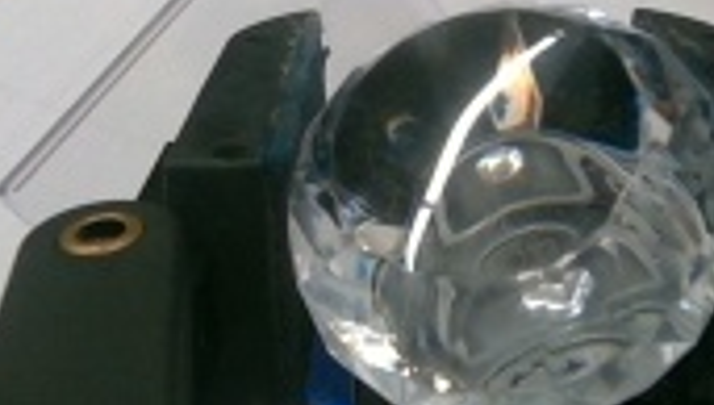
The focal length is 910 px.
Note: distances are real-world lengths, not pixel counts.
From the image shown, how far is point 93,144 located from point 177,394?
0.169 meters

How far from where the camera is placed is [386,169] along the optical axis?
0.087 m

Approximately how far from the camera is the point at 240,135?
0.085 meters

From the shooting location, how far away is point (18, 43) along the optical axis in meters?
0.382

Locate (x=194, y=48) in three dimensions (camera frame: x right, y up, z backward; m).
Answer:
(-0.042, 0.041, -0.238)

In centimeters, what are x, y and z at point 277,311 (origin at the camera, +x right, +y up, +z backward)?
(-0.7, -1.0, -8.5)

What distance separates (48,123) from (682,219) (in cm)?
30.9

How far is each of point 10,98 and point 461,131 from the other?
0.314 meters

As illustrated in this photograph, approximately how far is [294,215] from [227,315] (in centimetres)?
1.1

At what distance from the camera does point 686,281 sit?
79mm

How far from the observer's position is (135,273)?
0.074 m

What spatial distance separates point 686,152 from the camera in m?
0.083

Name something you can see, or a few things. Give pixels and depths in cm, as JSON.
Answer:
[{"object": "crystal-handled stamp", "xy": [515, 215], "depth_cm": 8.4}]

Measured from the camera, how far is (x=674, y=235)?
0.264ft

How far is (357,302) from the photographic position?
0.084m
